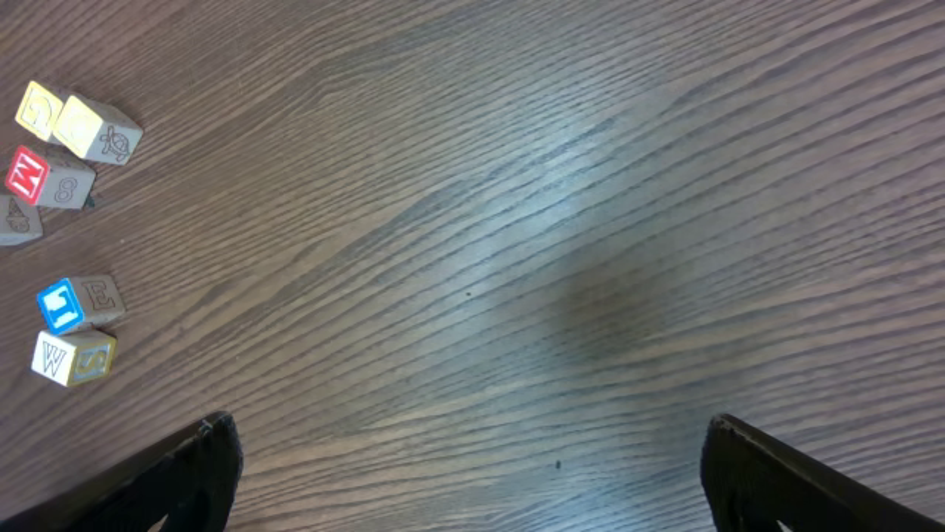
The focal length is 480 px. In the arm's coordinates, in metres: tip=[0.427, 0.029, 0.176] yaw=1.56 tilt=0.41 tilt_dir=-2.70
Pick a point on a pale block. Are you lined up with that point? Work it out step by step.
Pale block: at (24, 234)
Going straight down, the gripper lands at: (530, 307)
Gap right in the image ≈ -0.356 m
Gap up in the image ≈ 0.039 m
Image right, in the arm's axes = (cos(yaw), sin(yaw)) = (cos(1.56), sin(1.56)) = (0.011, 1.000)
Image up, in the arm's axes = (-sin(yaw), cos(yaw)) = (-1.000, 0.011)
Move = gap right · image right + gap up · image up = -0.356 · (0.011, 1.000) + 0.039 · (-1.000, 0.011) = (-0.043, -0.356) m
Target = tip + move = (0.427, 0.029) + (-0.043, -0.356) = (0.384, -0.327) m
Length of the move = √((-0.043)² + (-0.356)²) = 0.359 m
Lined up (within 0.02 m)? 0.359 ≥ 0.02, so no
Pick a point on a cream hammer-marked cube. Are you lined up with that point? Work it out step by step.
Cream hammer-marked cube: at (45, 98)
Going straight down, the gripper lands at: (530, 307)
Gap right in the image ≈ -0.305 m
Gap up in the image ≈ 0.126 m
Image right, in the arm's axes = (cos(yaw), sin(yaw)) = (cos(1.56), sin(1.56)) = (0.011, 1.000)
Image up, in the arm's axes = (-sin(yaw), cos(yaw)) = (-1.000, 0.011)
Move = gap right · image right + gap up · image up = -0.305 · (0.011, 1.000) + 0.126 · (-1.000, 0.011) = (-0.129, -0.304) m
Target = tip + move = (0.427, 0.029) + (-0.129, -0.304) = (0.298, -0.275) m
Length of the move = √((-0.129)² + (-0.304)²) = 0.330 m
Lined up (within 0.02 m)? 0.330 ≥ 0.02, so no
